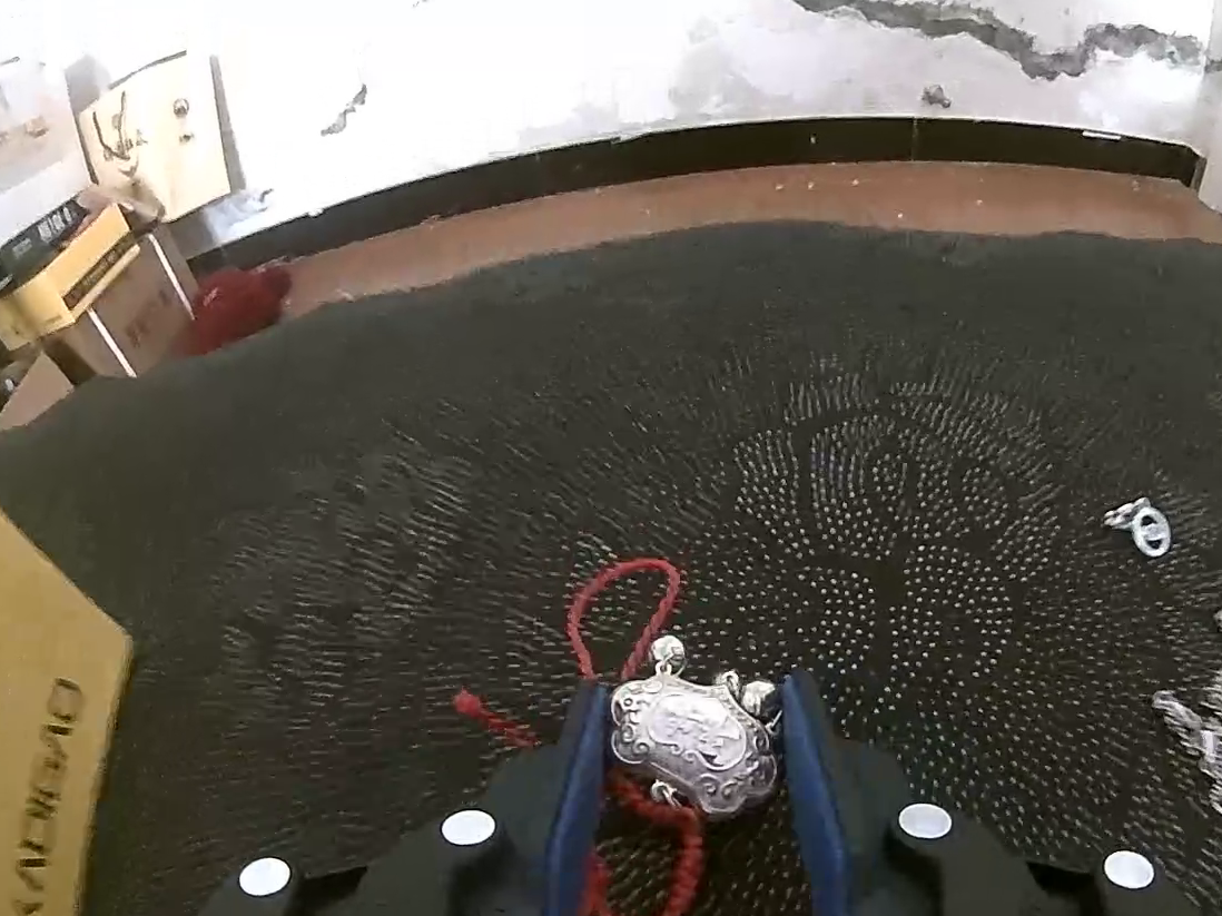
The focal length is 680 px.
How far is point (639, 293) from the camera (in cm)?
24.0
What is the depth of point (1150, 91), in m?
1.08
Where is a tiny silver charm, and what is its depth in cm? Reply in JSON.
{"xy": [699, 740], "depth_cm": 11.2}
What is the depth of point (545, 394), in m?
0.21
